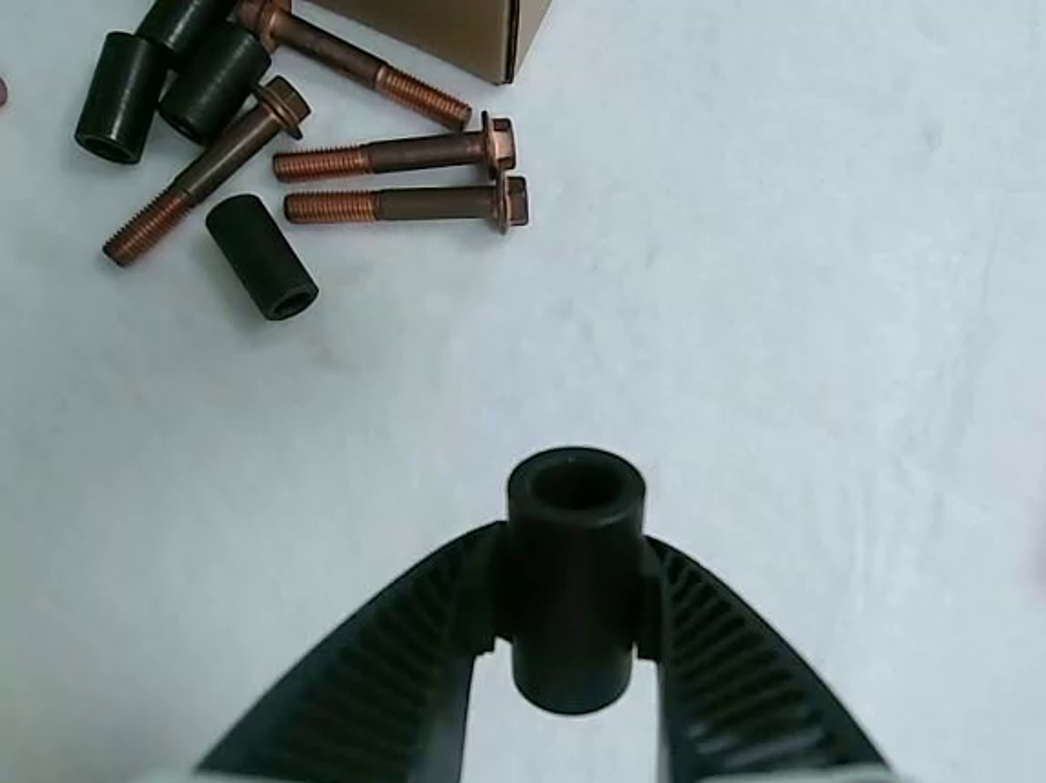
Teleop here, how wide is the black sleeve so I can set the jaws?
roughly 24 mm
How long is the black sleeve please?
roughly 45 mm
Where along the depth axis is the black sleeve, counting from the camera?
roughly 119 mm
